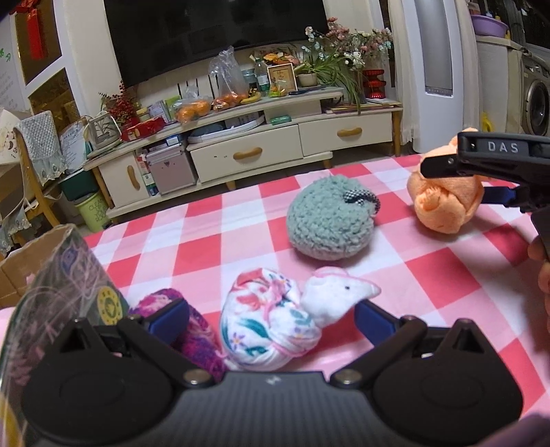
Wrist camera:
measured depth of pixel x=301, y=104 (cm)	108.4
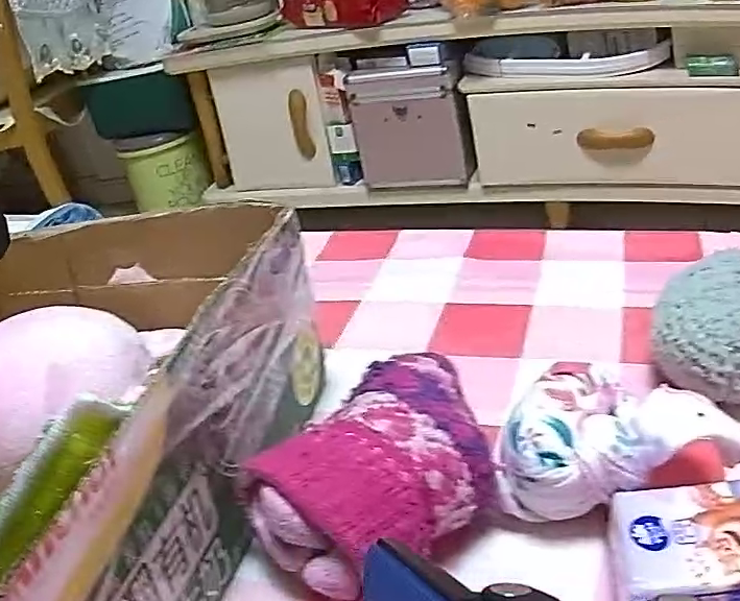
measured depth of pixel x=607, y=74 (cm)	125.1
